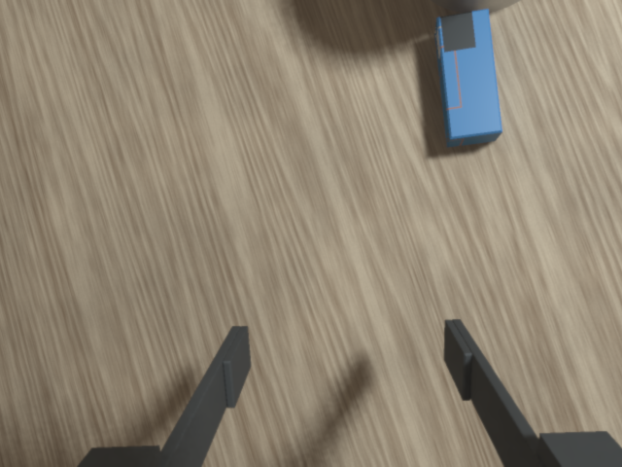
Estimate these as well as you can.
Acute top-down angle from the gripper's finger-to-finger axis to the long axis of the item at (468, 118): 86°
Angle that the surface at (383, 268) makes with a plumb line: 90°
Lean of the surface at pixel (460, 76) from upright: 90°
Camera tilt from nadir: 13°
